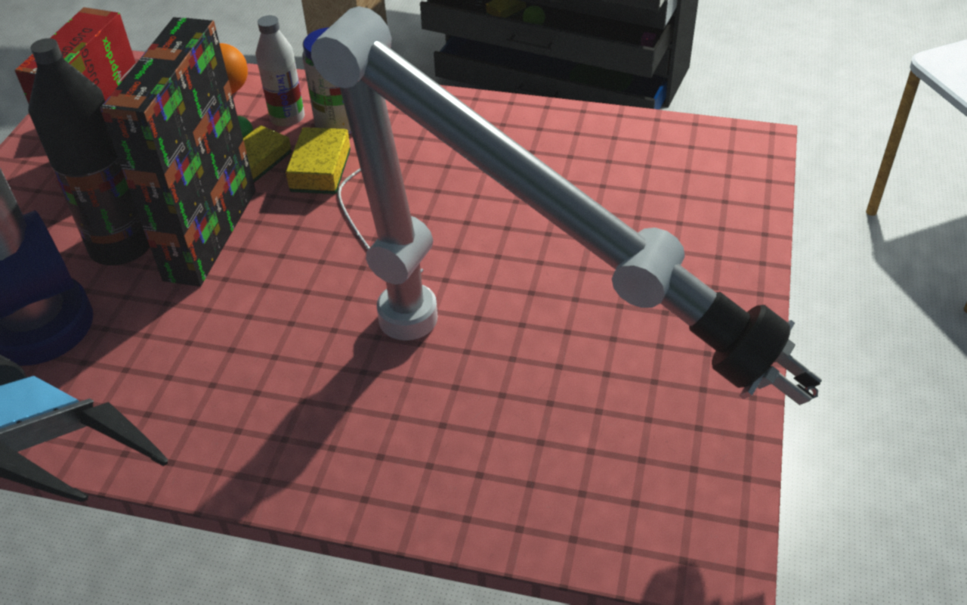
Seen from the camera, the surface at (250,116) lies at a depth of 1.61 m.
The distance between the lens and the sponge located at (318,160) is 1.46 m.
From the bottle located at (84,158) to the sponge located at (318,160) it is 0.33 m.
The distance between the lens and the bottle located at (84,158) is 1.25 m.
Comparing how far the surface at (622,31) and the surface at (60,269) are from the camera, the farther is the surface at (622,31).
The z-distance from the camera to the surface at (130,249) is 1.37 m.
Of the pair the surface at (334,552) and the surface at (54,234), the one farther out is the surface at (54,234).
